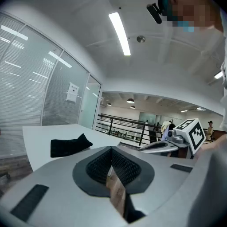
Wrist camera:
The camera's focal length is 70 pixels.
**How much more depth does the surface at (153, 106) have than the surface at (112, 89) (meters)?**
The range offset of the surface at (153, 106) beyond the surface at (112, 89) is 1.96 metres.

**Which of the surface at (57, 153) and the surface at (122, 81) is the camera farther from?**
Ranking the surface at (57, 153) and the surface at (122, 81) by depth, the farther comes out as the surface at (122, 81).

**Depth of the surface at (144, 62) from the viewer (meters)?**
Looking through the camera, the surface at (144, 62) is about 2.34 metres away.

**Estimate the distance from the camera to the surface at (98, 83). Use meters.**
The z-distance from the camera to the surface at (98, 83) is 2.66 metres.

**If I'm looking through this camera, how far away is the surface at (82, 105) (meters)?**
Relative to the camera, the surface at (82, 105) sits at a depth of 1.95 metres.

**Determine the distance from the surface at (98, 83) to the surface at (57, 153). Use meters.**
The distance separating the surface at (98, 83) and the surface at (57, 153) is roughly 2.82 metres.

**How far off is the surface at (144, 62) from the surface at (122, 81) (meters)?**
The straight-line distance between the surface at (122, 81) and the surface at (144, 62) is 1.31 metres.

